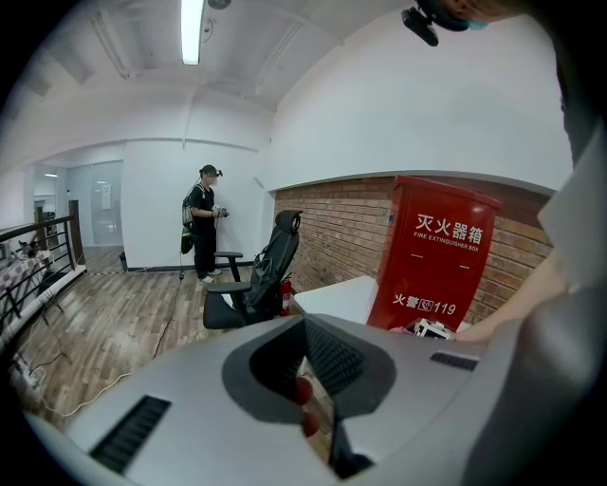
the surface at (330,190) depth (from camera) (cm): 129.3
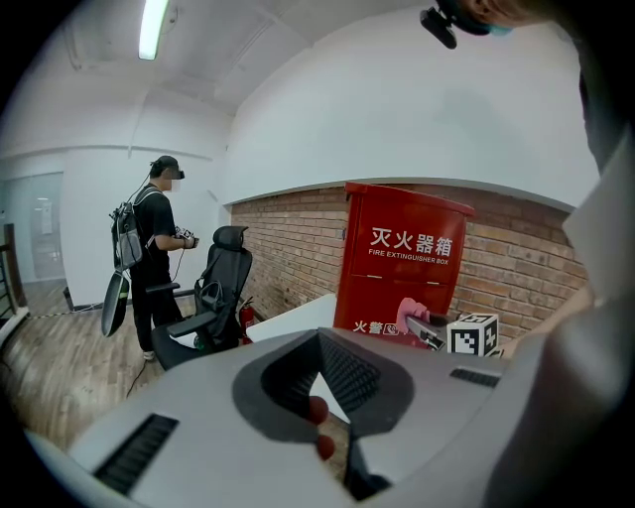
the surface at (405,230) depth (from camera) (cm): 32.7
